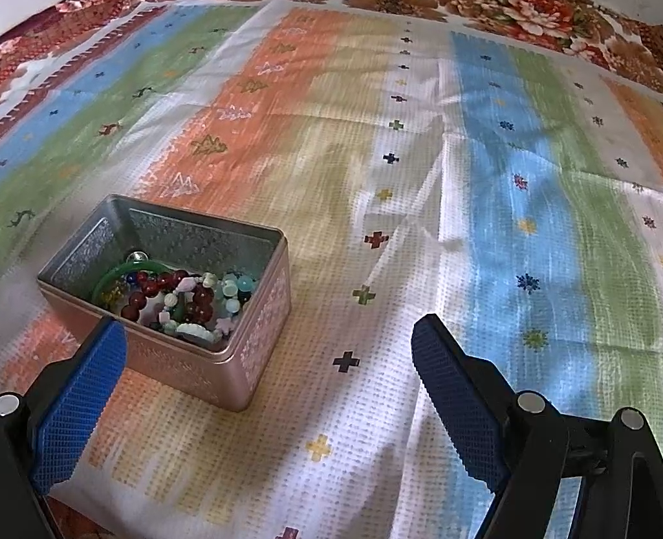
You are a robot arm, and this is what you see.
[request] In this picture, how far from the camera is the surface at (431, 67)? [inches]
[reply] 20.8 in.
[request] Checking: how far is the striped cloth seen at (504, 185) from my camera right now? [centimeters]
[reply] 36.7 cm.
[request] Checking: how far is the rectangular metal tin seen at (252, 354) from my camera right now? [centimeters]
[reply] 21.1 cm.
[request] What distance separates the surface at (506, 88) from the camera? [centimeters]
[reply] 51.1 cm.
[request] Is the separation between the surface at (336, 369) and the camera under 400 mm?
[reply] Yes.
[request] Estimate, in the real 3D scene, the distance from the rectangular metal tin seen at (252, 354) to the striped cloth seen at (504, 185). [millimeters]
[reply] 296 mm.
